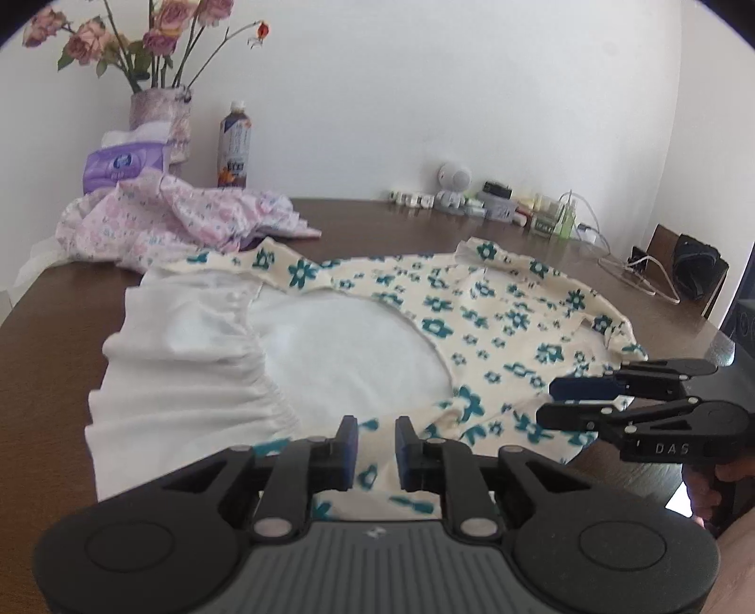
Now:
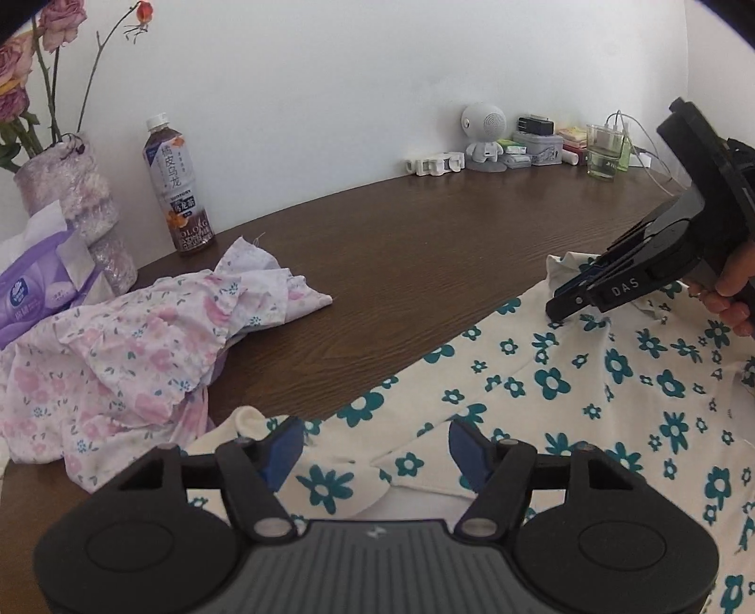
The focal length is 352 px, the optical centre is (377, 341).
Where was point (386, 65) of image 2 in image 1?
[396, 119]
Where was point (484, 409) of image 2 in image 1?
[393, 279]
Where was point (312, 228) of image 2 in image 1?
[315, 209]
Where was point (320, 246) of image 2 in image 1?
[318, 217]
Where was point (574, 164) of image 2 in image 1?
[521, 225]
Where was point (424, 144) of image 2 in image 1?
[407, 183]
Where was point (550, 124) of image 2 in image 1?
[509, 191]
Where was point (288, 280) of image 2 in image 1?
[298, 218]
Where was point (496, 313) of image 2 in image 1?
[415, 256]
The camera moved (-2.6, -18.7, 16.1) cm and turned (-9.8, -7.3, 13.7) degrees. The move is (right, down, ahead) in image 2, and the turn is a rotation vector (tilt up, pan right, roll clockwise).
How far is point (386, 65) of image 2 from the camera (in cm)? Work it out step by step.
Same point in image 1: (396, 119)
Lens distortion: too large to triangulate
Estimated depth ≈ 45.0 cm
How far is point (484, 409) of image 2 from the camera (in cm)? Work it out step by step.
Same point in image 1: (393, 279)
Lens distortion: small
Corrected for the turn = (393, 279) rotated by (9.8, 7.3, -13.7) degrees = (416, 206)
Disparity in y = 206 − 409 = -203 px
Pixels from centre = 206 − 341 = -135 px
Depth = (focal length × move down − pixels from centre × move ahead) ÷ disparity = (352 × (-18.7) − (-135) × 16.1) ÷ (-203) = (-6582.4 − (-2173.5)) ÷ (-203) = -4408.9 ÷ (-203) = 21.7 cm
